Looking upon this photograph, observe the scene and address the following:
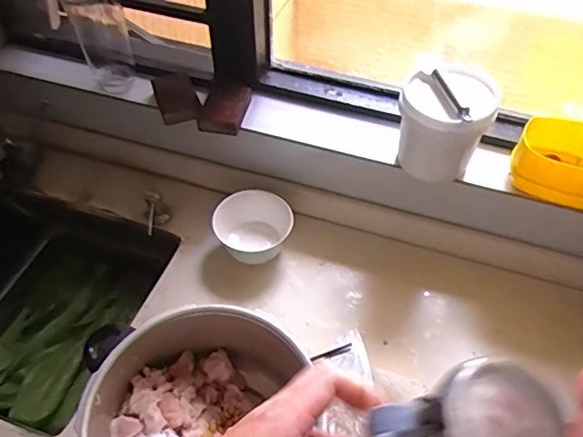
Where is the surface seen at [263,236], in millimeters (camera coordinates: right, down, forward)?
(-47, 32, 869)

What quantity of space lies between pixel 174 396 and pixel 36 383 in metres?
0.361

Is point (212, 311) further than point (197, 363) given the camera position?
No

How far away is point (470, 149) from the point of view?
0.726 m

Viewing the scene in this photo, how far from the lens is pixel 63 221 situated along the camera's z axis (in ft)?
3.031

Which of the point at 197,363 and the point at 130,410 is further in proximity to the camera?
the point at 197,363

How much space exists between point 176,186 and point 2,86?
12.14 inches

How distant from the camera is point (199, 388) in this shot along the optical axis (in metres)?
0.610

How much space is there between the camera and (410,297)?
0.848 m

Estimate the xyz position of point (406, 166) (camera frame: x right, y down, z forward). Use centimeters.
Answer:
(17.3, -7.7, 77.4)

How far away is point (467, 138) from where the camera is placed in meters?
0.698

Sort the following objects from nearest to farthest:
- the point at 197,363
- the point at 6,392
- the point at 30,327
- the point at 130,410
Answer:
the point at 130,410 → the point at 197,363 → the point at 6,392 → the point at 30,327

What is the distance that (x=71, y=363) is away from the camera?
32.39 inches

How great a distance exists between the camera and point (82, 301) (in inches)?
36.27

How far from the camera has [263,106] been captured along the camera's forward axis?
904 millimetres

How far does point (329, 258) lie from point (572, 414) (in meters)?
0.596

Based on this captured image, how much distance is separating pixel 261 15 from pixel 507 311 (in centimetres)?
61.3

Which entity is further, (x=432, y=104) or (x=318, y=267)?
(x=318, y=267)

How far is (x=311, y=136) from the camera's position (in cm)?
98.6

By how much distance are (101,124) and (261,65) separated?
1.060ft

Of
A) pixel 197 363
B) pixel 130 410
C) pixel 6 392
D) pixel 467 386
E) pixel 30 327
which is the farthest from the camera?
pixel 30 327

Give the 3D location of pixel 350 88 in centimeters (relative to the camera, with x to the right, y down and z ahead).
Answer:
(10.1, -21.9, 88.7)

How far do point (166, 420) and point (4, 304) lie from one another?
502mm
